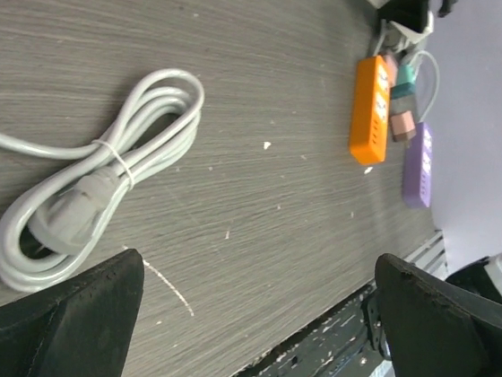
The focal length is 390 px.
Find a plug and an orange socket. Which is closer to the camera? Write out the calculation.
Plug: pixel (62, 222), depth ~ 18.9 cm
Orange socket: pixel (376, 75), depth ~ 54.2 cm
Compare the depths: 18.9 < 54.2
Closer to the camera: plug
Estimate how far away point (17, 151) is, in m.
0.199
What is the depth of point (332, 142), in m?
0.486
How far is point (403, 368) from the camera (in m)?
0.116
